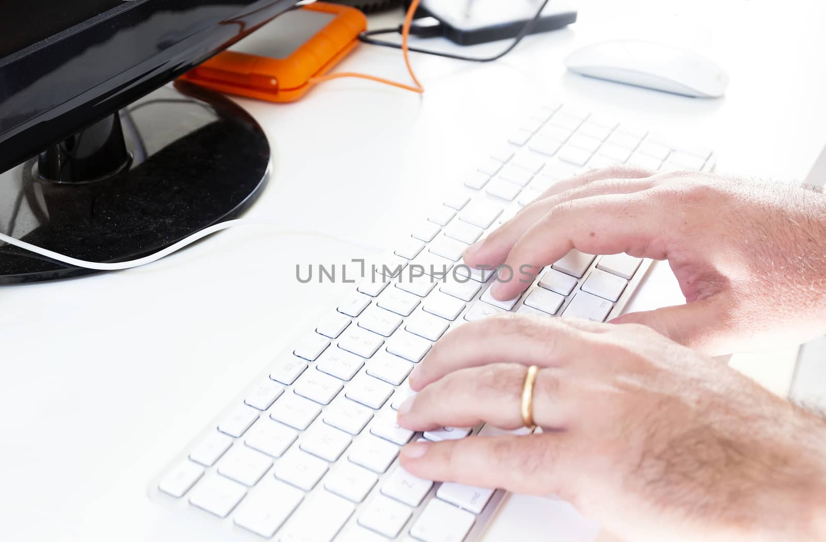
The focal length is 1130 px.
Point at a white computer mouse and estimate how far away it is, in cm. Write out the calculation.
Position in the image: (651, 67)
Endpoints: (568, 56), (727, 80)
Apparent span = √((727 − 568)² + (80 − 56)²) = 161 px
Physical span ≈ 10.0 cm
Distance from the camera = focal length × physical span / apparent span = 1130 × 10.0 / 161 = 70.2 cm
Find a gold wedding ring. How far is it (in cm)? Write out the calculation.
Position in the image: (528, 397)
Endpoints: (527, 427), (531, 365)
Apparent span = √((531 − 527)² + (427 − 365)²) = 62 px
Physical span ≈ 2.3 cm
Distance from the camera = focal length × physical span / apparent span = 1130 × 2.3 / 62 = 41.9 cm
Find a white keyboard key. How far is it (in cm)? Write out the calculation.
Position in the image: (217, 495)
Endpoints: (189, 496), (246, 493)
Apparent span = √((246 − 189)² + (496 − 493)²) = 57 px
Physical span ≈ 2.0 cm
Distance from the camera = focal length × physical span / apparent span = 1130 × 2.0 / 57 = 39.6 cm
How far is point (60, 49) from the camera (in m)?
0.48
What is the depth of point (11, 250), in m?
0.52
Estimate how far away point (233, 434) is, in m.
0.42
